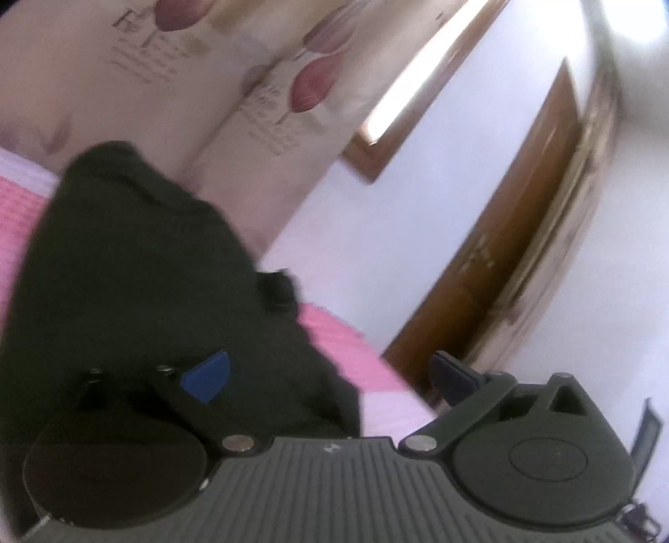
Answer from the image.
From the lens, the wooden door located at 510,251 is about 1319 mm away.
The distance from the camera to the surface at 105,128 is 371 mm.
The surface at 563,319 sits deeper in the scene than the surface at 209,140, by 957 mm.
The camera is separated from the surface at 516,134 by 961 mm.
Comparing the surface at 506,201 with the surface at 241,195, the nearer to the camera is the surface at 241,195.
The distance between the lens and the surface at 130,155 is 255 mm.
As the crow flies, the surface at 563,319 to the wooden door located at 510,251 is 628 mm.
